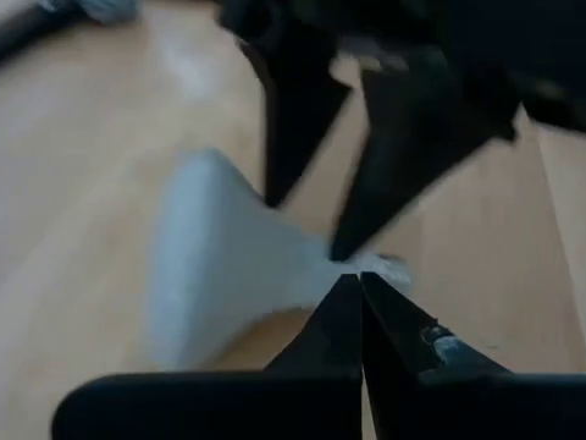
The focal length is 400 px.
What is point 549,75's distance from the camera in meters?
0.086

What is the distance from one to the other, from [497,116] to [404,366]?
103 millimetres

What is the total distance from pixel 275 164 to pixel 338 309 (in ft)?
0.417

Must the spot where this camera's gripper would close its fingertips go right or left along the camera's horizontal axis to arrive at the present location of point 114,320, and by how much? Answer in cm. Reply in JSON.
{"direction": "left", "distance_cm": 10.9}

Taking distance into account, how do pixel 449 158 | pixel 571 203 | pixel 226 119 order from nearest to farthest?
pixel 449 158 → pixel 571 203 → pixel 226 119

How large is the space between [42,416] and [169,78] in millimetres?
281

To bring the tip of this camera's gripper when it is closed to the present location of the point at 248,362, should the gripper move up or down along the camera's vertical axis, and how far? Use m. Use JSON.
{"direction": "down", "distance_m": 0.047}

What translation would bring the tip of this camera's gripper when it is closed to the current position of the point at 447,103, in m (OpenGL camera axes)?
(0.030, 0.057, -0.013)

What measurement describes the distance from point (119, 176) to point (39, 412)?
15.0 cm

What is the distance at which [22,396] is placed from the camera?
0.600 feet

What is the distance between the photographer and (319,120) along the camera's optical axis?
8.00 inches

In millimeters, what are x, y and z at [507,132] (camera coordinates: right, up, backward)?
(77, 31, -135)

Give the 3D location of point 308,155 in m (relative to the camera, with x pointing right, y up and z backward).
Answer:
(0.008, 0.033, -0.207)

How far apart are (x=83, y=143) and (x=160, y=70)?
4.43 inches

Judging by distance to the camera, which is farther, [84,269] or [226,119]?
[226,119]

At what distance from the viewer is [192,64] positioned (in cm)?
38.0

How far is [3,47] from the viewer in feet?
1.226

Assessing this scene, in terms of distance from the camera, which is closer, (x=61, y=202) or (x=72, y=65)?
(x=61, y=202)

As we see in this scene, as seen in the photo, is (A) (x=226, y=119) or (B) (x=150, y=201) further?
(A) (x=226, y=119)

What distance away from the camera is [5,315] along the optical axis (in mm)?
210

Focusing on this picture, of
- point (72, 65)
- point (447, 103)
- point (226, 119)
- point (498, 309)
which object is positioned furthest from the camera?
point (72, 65)

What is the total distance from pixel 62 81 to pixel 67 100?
0.035m

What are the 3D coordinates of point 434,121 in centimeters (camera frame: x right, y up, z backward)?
(4.7, 3.3, -12.8)

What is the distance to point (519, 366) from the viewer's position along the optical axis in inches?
7.15

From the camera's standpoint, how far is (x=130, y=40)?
41.3 centimetres

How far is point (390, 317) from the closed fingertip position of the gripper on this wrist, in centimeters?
3.1

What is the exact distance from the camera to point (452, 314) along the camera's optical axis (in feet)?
0.660
